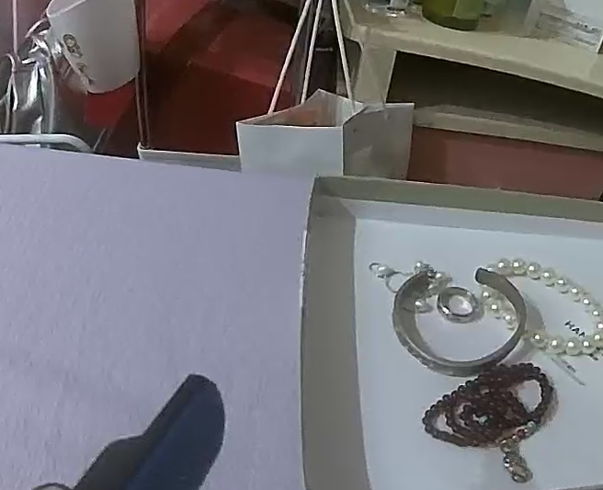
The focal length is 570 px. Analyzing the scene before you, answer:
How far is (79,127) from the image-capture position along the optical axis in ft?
2.225

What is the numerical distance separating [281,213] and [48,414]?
177 mm

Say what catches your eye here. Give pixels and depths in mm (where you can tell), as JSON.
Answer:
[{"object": "shallow grey-rimmed tray", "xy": [325, 359], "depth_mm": 261}, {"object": "dark red bead bracelet", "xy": [492, 407]}, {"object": "pearl bracelet", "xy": [569, 309]}, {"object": "white paper bag", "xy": [322, 139], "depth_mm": 563}, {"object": "silver bangle", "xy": [450, 343]}]

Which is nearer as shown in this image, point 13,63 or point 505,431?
point 505,431

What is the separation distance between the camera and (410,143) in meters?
0.642

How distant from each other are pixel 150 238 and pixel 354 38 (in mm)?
365

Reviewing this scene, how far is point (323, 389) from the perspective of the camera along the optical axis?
0.814ft

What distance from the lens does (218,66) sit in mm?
610

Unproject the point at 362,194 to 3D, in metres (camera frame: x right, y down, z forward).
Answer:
(0.035, -0.029, 0.328)

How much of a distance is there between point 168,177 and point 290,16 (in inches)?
18.30

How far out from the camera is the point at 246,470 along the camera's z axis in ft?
0.724

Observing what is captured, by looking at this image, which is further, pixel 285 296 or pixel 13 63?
pixel 13 63

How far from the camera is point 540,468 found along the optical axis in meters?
0.220

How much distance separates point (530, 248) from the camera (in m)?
0.325

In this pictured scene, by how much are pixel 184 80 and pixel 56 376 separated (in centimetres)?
44.2

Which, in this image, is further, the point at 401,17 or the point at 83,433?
the point at 401,17

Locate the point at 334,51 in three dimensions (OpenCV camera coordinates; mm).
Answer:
(30, -212, 601)

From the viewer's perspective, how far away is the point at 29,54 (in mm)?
691
